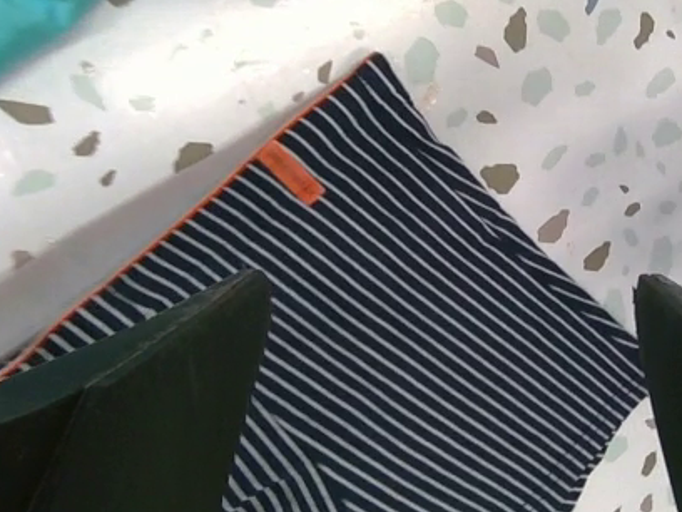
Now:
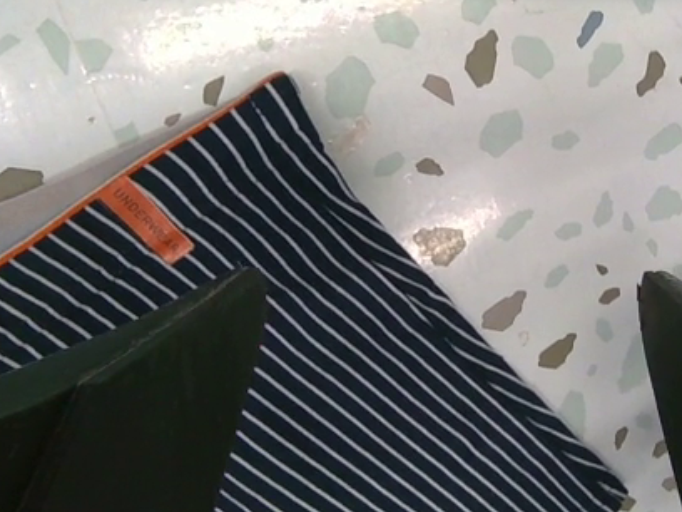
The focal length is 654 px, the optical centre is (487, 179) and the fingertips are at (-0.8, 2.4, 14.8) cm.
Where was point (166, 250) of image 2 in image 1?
[305, 194]
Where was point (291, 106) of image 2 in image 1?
[388, 76]
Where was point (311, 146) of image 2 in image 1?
[406, 104]
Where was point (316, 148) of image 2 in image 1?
[410, 105]
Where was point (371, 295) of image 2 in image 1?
[456, 219]
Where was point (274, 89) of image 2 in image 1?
[374, 64]
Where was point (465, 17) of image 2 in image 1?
out of view
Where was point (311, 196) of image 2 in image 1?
[408, 143]
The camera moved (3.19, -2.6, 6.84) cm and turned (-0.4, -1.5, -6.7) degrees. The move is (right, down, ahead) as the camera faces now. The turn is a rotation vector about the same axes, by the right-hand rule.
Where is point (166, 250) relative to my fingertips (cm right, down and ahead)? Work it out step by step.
In image 1: (305, 194)
Lens distortion: small
With the camera's turn undone = (305, 194) rotated by (0.4, 1.5, 6.7) degrees = (323, 169)
Shift in x = 323 - 166 = 157 px
Pixels from centre = 323 - 487 = -164 px
Depth = (focal length × move right - pixels from centre × move ahead) / shift = (654 × 3.19 - (-164) × 6.84) / 157 = (2086.26 - (-1121.76)) / 157 = 3208.02 / 157 = 20.4 cm
Right of the camera = (x - centre x) × depth / focal length = (166 - 487) × 20.4 / 654 = -10.0 cm
Down from the camera = (y - centre y) × depth / focal length = (250 - 179) × 20.4 / 654 = 2.2 cm
Offset = (right, down, depth) - fingertips = (-10.0, 2.2, 20.4) - (-0.8, 2.4, 14.8) = (-9.2, -0.2, 5.6) cm
Between the fingers? no
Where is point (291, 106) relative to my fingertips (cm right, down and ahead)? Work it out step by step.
In image 1: (388, 76)
Lens distortion: small
With the camera's turn undone = (388, 76) rotated by (0.4, 1.5, 6.7) degrees = (418, 62)
Shift in x = 418 - 291 = 127 px
Pixels from centre = 418 - 487 = -69 px
Depth = (focal length × move right - pixels from centre × move ahead) / shift = (654 × 3.19 - (-69) × 6.84) / 127 = (2086.26 - (-471.96)) / 127 = 2558.22 / 127 = 20.1 cm
Right of the camera = (x - centre x) × depth / focal length = (291 - 487) × 20.1 / 654 = -6.0 cm
Down from the camera = (y - centre y) × depth / focal length = (106 - 179) × 20.1 / 654 = -2.2 cm
Offset = (right, down, depth) - fingertips = (-6.0, -2.2, 20.1) - (-0.8, 2.4, 14.8) = (-5.2, -4.6, 5.3) cm
Between the fingers? no
